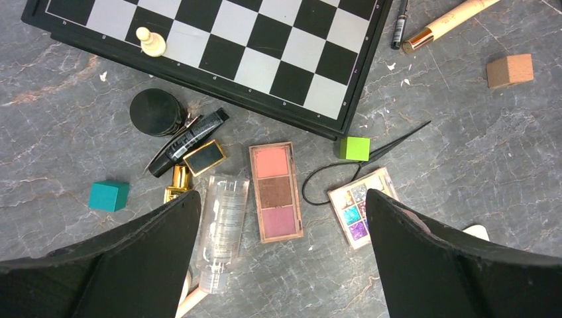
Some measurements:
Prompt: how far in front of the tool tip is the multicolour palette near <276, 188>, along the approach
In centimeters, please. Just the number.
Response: 9.4

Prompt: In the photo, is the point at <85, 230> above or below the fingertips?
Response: below

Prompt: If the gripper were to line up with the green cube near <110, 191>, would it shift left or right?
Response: left

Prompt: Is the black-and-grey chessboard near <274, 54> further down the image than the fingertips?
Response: nope

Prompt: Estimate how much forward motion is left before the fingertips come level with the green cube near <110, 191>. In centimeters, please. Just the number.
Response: 7.2

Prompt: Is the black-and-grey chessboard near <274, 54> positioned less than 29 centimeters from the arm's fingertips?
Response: yep

